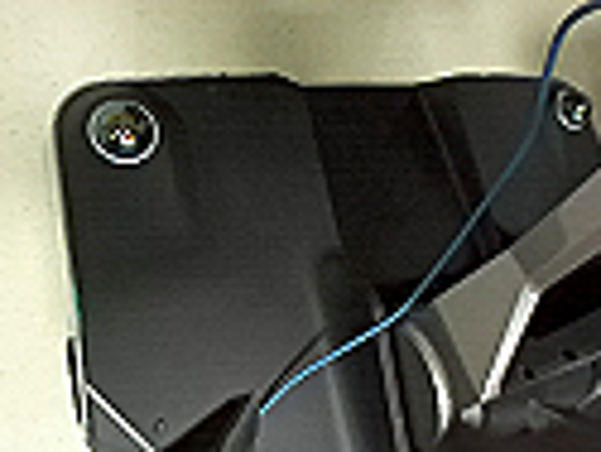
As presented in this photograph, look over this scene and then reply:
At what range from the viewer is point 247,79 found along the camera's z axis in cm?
41.9

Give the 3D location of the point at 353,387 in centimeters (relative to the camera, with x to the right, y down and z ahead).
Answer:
(4.4, 13.4, 36.1)

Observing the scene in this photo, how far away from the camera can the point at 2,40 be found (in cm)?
62.2

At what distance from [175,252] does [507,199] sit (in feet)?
1.198

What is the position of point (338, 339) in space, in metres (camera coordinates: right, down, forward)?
(0.033, 0.097, 0.372)

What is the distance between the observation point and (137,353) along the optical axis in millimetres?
343

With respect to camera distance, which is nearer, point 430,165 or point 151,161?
point 151,161

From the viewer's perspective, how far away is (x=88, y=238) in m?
0.351

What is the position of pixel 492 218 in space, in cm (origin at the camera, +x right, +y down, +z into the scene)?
(21.4, -0.8, 47.6)

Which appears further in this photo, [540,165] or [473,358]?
[540,165]

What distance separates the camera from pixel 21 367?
57.5 cm

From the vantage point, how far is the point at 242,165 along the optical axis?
1.305 feet

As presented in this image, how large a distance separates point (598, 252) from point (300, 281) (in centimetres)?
22.4

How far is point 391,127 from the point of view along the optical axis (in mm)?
511

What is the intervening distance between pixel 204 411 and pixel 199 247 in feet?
0.426

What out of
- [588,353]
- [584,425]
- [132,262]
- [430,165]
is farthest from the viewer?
[430,165]

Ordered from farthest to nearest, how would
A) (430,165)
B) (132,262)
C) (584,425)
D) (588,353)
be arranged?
(430,165) → (132,262) → (588,353) → (584,425)

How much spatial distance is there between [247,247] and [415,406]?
0.186 m

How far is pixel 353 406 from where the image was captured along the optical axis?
1.178 ft

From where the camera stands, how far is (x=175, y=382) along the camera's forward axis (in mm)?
344

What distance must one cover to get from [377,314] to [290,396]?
0.318 ft

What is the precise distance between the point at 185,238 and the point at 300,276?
104 mm
